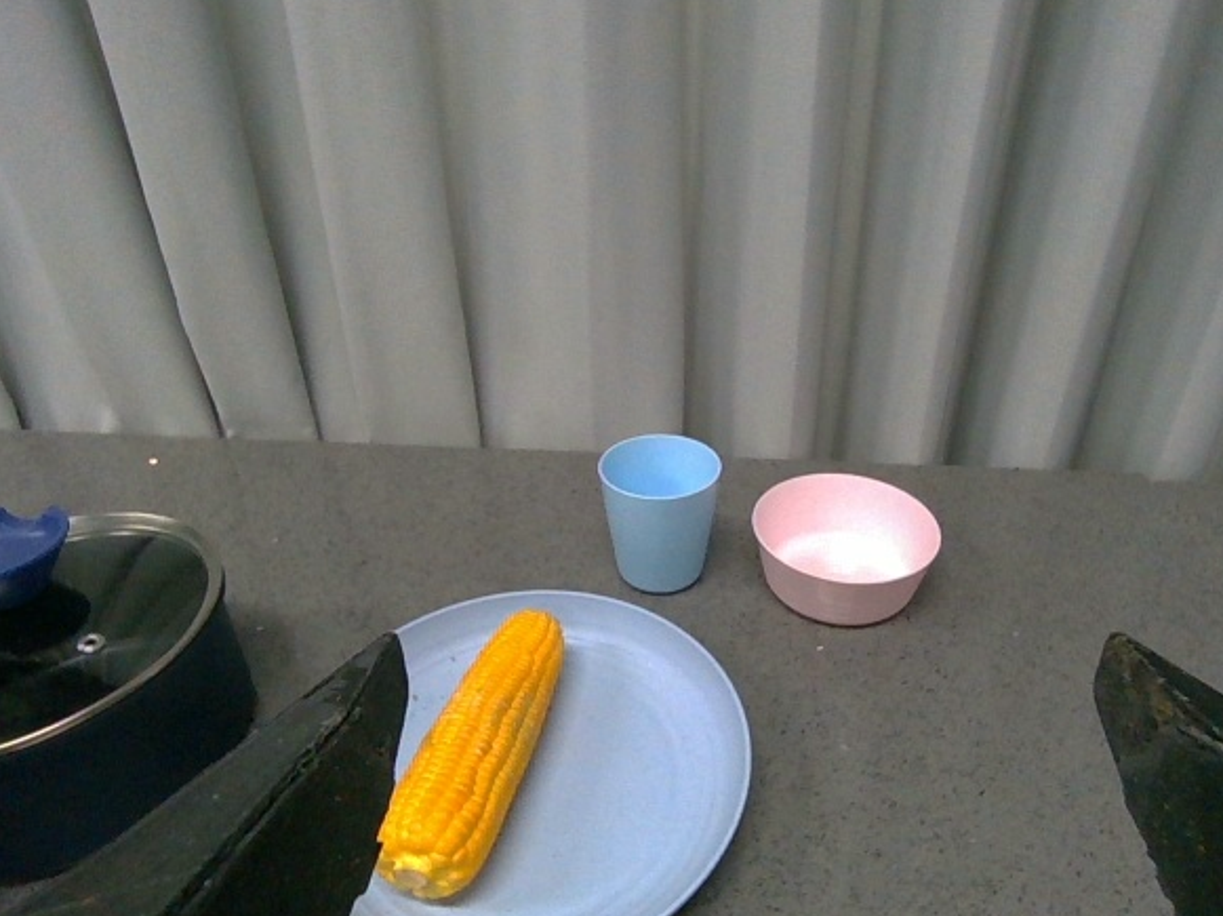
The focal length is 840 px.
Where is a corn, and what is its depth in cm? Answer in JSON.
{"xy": [451, 799], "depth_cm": 35.5}
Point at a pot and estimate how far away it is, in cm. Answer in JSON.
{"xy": [125, 719], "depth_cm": 36.8}
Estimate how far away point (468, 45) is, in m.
0.567
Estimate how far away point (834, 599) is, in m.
0.505
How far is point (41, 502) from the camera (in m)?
0.644
